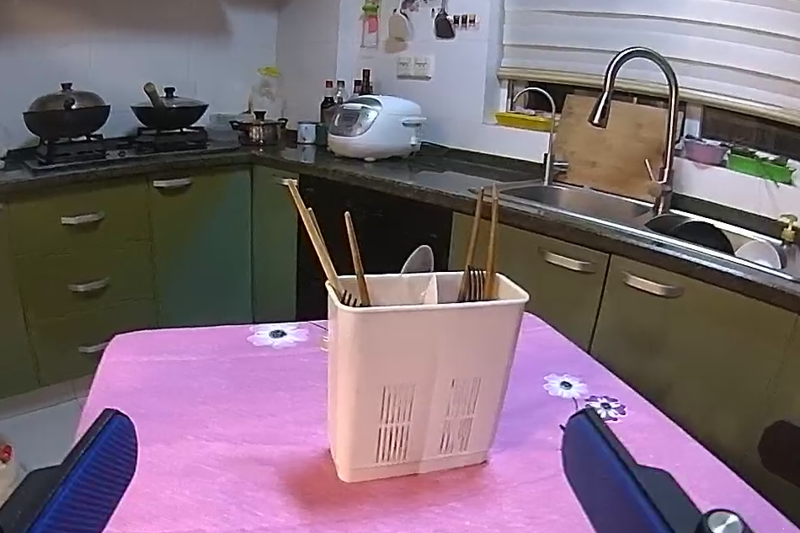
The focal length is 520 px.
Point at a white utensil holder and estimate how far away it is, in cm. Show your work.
Pixel: (420, 375)
Edge pixels: (328, 377), (509, 377)
Apparent size = 509 − 328 = 181 px
Real size ≈ 14.1 cm
Depth = focal length × real size / apparent size = 520 × 14.1 / 181 = 40.5 cm
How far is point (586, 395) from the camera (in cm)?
52.7
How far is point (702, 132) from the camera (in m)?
1.256
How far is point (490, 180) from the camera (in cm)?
145.9
